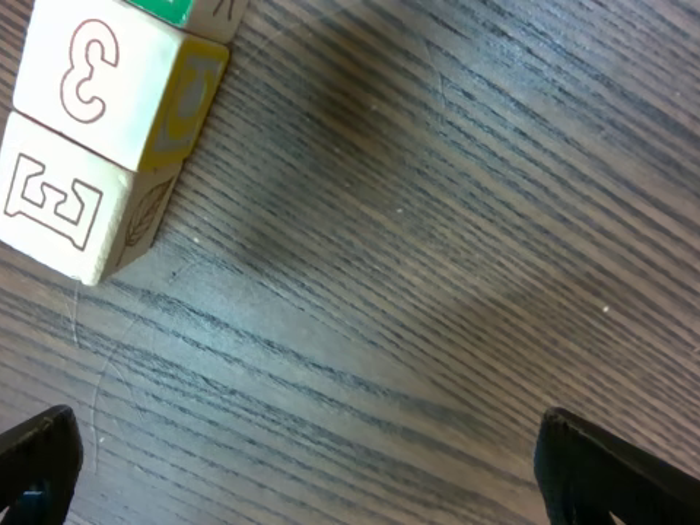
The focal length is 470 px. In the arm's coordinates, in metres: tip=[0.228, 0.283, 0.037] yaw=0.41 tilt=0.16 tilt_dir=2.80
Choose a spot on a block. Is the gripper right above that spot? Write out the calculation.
Block: pixel (73, 210)
Spot straight below the gripper: (323, 332)
Gap right in the picture ≈ -0.053 m
Gap up in the picture ≈ 0.041 m
Picture right, in the arm's axes = (cos(yaw), sin(yaw)) = (cos(0.41), sin(0.41)) = (0.917, 0.399)
Picture up, in the arm's axes = (-sin(yaw), cos(yaw)) = (-0.399, 0.917)
Move = gap right × picture right + gap up × picture up = -0.053 × (0.917, 0.399) + 0.041 × (-0.399, 0.917) = (-0.065, 0.016) m
Goal = tip + move = (0.228, 0.283) + (-0.065, 0.016) = (0.163, 0.299) m
Length of the move = √((-0.065)² + 0.016²) = 0.067 m
Lined up (within 0.02 m)? 0.067 ≥ 0.02, so no
